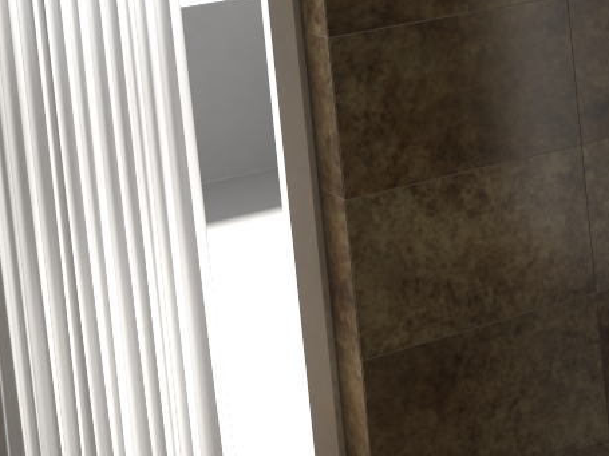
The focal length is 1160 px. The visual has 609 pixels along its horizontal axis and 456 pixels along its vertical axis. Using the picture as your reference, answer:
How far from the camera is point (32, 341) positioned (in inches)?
93.0

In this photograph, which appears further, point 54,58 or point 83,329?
point 83,329

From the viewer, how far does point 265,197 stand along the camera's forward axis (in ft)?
16.7

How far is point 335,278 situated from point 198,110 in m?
2.58

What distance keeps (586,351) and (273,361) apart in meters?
1.00

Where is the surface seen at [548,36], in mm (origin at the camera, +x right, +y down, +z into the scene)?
(574, -438, 2783)

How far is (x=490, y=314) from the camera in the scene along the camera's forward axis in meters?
2.90

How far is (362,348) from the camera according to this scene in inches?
109

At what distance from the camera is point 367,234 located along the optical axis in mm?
2696

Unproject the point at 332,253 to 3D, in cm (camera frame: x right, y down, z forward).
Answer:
(6, 5, 277)

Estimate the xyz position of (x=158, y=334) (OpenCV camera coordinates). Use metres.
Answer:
(-0.30, 0.21, 2.50)

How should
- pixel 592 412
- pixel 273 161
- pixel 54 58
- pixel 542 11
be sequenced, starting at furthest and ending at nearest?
pixel 273 161
pixel 592 412
pixel 542 11
pixel 54 58

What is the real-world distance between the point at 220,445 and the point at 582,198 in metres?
1.03

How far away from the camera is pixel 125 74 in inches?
92.1

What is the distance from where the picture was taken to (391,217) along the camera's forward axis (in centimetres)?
271

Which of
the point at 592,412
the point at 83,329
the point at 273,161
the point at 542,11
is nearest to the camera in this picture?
the point at 83,329

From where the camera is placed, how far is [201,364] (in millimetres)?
2530

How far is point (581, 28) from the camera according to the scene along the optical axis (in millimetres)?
2821

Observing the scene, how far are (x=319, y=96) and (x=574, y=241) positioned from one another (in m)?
0.74

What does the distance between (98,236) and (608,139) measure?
50.4 inches

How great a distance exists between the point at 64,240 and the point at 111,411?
367 millimetres

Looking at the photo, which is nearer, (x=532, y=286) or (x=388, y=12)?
(x=388, y=12)

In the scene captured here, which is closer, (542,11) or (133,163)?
(133,163)
